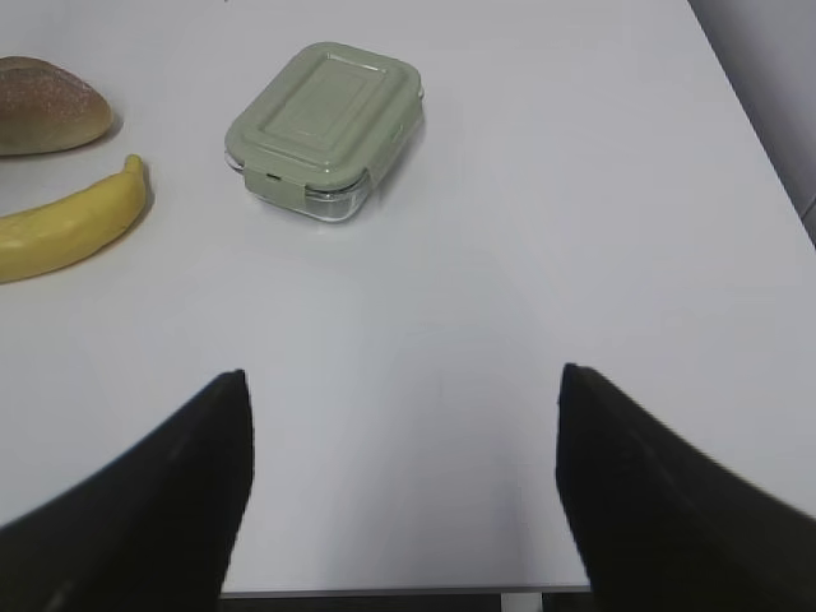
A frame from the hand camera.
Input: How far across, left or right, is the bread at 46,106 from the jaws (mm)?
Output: left 246 mm
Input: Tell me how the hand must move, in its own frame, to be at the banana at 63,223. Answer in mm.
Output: left 211 mm, then down 58 mm, then forward 284 mm
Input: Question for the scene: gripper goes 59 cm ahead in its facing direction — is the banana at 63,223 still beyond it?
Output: nope
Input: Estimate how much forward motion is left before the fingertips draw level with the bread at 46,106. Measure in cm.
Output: 36.5 cm
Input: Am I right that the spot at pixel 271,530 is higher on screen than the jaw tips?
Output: nope
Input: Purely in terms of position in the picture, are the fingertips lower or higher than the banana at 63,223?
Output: lower
